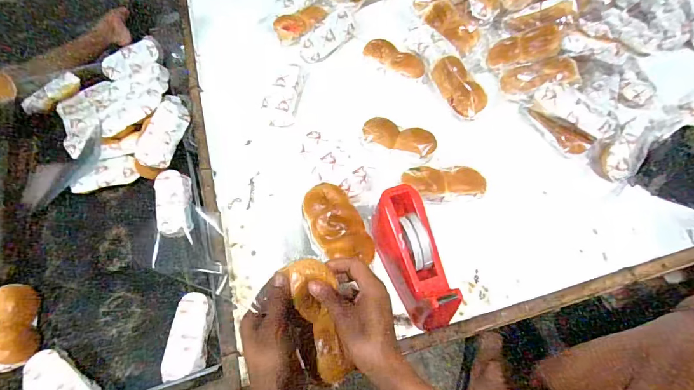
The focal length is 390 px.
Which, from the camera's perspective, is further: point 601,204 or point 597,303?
point 601,204

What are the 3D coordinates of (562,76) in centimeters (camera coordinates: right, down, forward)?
(42.8, -23.5, 77.8)

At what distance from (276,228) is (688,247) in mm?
711

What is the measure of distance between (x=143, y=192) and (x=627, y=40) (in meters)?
1.179

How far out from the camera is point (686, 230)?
691 mm

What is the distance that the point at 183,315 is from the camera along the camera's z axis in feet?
2.204

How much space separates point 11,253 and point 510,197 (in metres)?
0.951

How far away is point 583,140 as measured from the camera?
0.743m

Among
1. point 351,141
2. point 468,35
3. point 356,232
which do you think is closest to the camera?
point 356,232

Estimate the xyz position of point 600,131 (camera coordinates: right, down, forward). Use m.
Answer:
(0.466, -0.117, 0.721)

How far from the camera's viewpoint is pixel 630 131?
2.472ft

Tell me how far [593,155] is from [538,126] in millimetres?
116

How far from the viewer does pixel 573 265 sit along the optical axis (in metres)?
0.657

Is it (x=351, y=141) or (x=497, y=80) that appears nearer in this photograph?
(x=351, y=141)

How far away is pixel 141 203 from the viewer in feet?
2.809

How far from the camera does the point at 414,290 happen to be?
0.567 m

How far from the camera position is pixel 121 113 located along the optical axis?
0.847 metres

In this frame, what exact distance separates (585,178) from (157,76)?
3.058ft

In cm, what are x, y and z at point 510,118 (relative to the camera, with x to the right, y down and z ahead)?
(34.3, -16.1, 82.3)

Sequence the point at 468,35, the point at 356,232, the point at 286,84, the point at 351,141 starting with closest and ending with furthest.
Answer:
the point at 356,232
the point at 351,141
the point at 286,84
the point at 468,35

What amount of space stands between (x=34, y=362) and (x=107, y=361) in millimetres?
102

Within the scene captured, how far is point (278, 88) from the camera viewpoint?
2.656 feet
